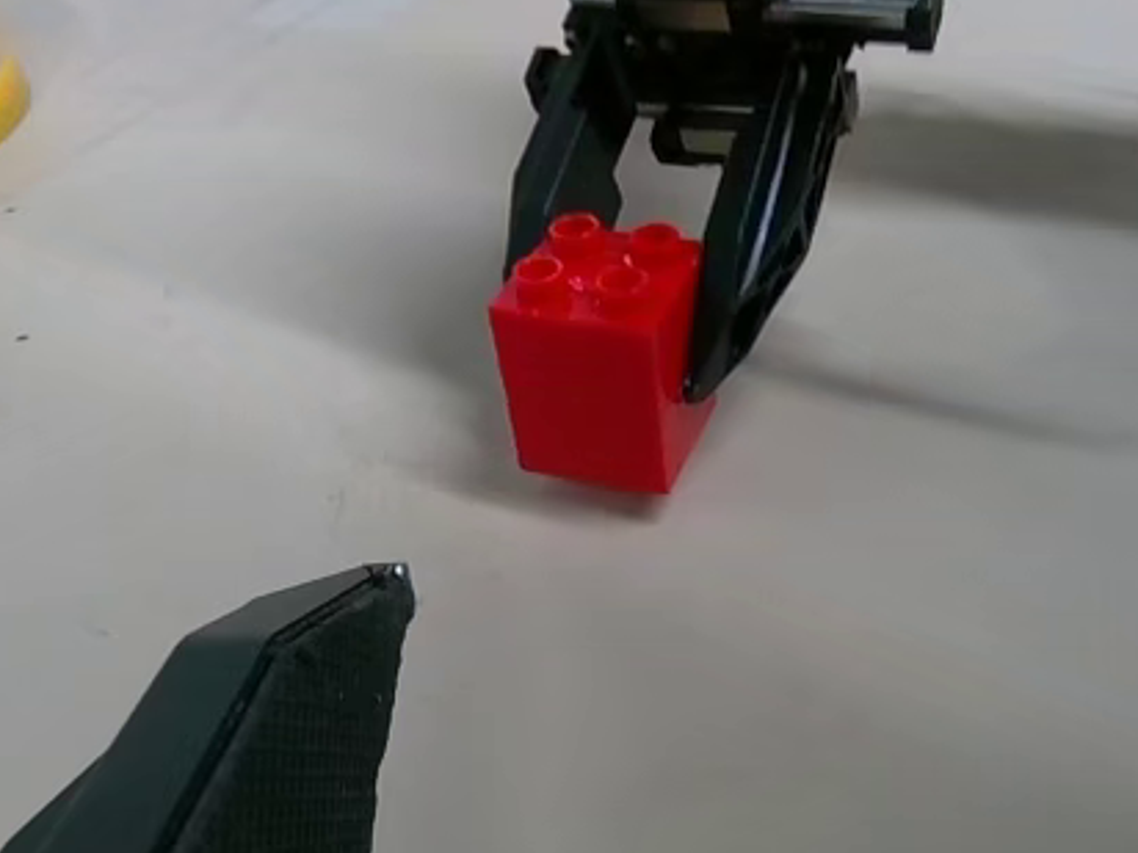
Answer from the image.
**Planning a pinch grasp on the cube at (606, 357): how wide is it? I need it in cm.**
3.4 centimetres

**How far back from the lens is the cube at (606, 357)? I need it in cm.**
18.9 centimetres

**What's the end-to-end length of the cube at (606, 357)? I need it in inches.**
2.0 inches

